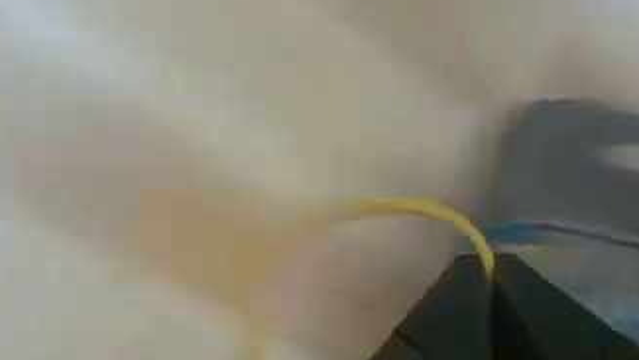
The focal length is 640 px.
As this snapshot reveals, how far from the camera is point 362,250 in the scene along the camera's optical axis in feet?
0.714

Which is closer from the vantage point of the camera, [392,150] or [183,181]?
[183,181]

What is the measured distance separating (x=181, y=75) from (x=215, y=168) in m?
0.030

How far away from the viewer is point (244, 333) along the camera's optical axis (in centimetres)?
19.7

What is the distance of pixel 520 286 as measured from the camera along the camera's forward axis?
88mm

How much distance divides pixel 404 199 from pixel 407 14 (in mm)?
71

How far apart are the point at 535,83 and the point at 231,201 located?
5.60 inches

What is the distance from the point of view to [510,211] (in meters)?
0.245

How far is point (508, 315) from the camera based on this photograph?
0.269 feet

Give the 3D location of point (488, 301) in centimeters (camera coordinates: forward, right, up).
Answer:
(8.3, 2.3, -1.6)

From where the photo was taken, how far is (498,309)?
3.32 inches

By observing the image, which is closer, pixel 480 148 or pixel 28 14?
pixel 28 14

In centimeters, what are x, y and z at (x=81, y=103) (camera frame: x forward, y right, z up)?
(18.9, -6.4, 2.1)

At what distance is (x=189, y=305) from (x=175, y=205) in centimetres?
2.9

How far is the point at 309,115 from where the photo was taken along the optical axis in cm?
21.7

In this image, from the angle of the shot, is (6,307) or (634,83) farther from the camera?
(634,83)

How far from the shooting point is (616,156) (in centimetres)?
27.0

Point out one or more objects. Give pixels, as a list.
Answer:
- thin yellow rubber band (380, 207)
